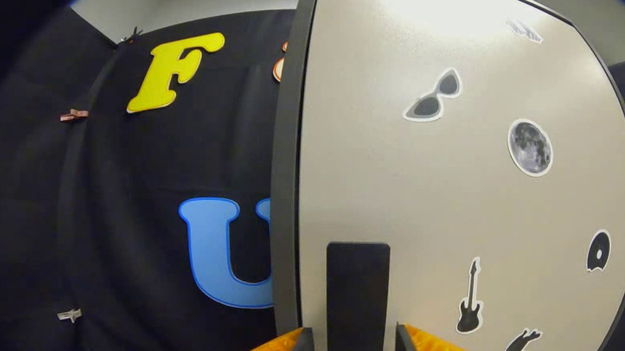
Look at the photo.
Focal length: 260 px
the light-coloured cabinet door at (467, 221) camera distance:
5.3 inches
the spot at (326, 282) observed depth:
5.4 inches
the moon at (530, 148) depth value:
5.4 inches
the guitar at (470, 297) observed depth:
5.0 inches
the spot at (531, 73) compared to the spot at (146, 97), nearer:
the spot at (531, 73)
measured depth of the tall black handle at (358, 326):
5.0 inches
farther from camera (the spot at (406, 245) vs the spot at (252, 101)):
the spot at (252, 101)
